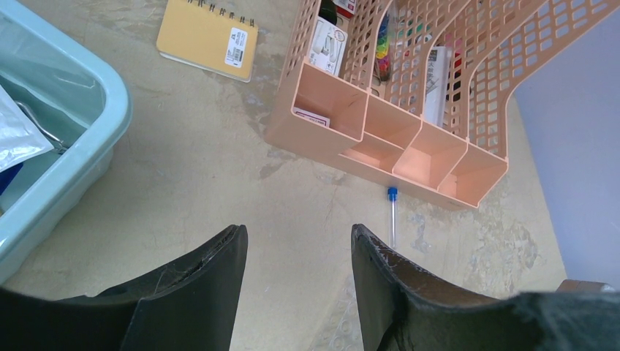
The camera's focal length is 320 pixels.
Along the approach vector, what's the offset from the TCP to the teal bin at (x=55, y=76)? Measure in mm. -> 116 mm.
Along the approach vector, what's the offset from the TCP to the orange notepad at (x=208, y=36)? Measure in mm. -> 289 mm.
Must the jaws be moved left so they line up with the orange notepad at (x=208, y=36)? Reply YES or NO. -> YES.
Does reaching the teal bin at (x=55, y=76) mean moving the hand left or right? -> Left.
